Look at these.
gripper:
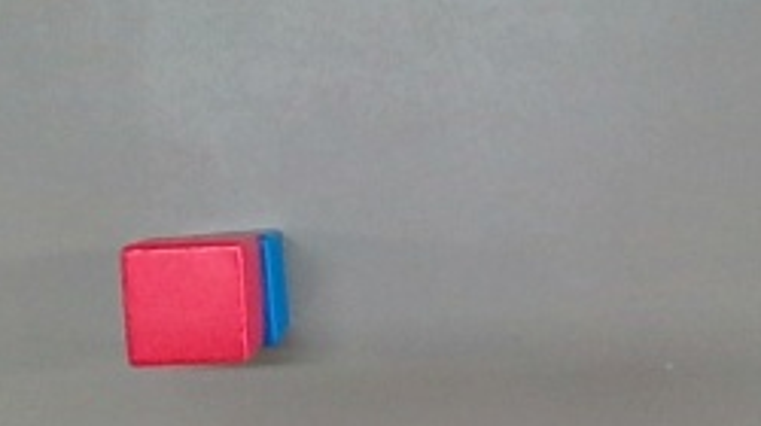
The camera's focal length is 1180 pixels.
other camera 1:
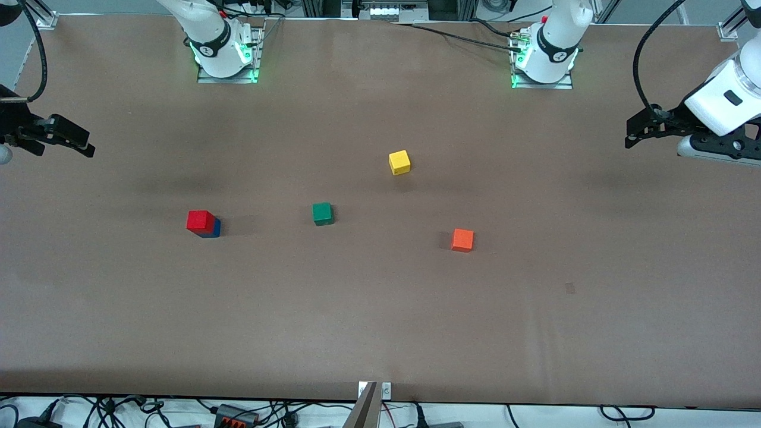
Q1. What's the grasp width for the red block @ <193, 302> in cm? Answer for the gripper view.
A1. 5.6

